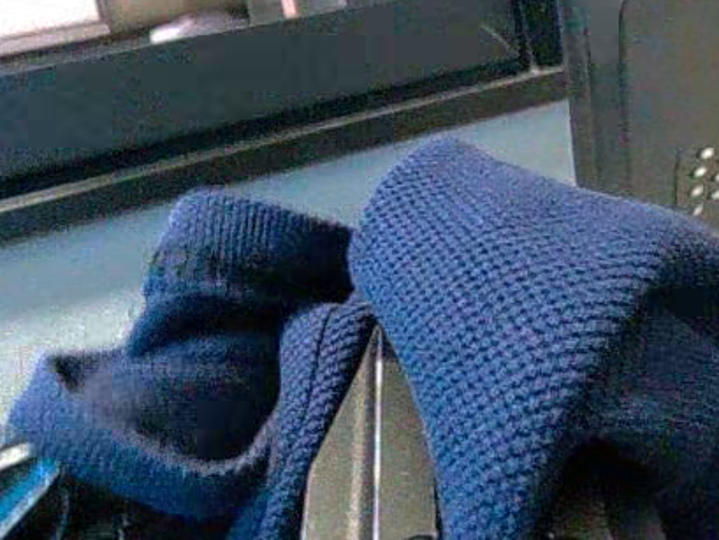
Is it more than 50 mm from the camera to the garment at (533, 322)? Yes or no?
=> yes
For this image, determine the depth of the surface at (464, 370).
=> around 69 mm
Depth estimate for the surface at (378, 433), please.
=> around 74 mm
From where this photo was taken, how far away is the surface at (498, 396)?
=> around 66 mm
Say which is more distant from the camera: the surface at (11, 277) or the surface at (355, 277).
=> the surface at (11, 277)
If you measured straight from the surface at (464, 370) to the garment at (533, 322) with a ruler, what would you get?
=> around 8 mm
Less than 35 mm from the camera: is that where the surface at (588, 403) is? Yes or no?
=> no
